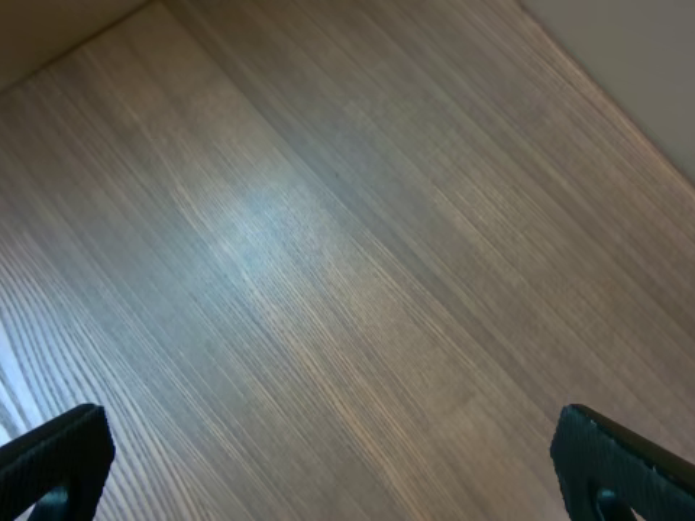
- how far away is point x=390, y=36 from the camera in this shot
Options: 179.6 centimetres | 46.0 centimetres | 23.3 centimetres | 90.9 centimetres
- 46.0 centimetres
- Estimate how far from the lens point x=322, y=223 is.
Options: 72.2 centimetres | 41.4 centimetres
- 41.4 centimetres
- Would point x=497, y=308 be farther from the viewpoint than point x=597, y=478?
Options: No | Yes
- Yes
